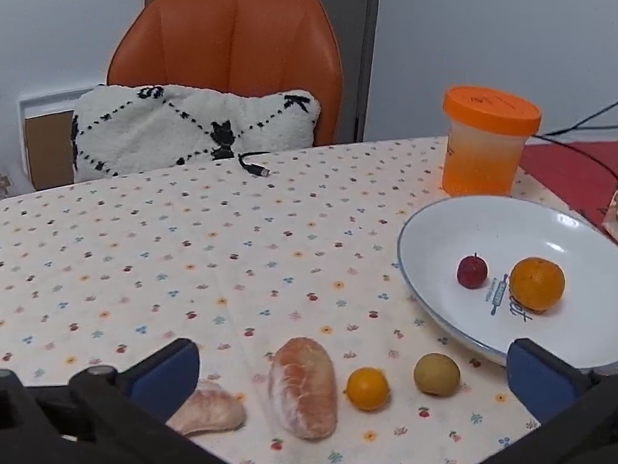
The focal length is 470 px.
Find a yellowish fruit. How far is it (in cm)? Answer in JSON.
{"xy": [536, 278], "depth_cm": 31.3}
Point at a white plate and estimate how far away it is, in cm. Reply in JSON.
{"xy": [602, 321], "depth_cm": 31.8}
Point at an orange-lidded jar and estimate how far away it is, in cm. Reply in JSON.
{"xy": [490, 122], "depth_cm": 41.0}
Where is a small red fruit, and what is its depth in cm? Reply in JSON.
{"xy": [473, 269], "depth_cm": 34.1}
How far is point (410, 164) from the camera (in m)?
0.534
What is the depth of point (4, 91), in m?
1.206
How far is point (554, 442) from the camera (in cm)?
6.9
